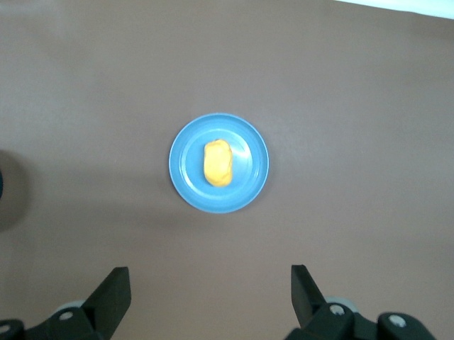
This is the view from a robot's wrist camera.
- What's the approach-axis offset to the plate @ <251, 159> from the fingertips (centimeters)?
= 40.4
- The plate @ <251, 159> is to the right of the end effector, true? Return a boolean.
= true
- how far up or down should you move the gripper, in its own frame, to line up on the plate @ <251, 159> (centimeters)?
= up by 3.7
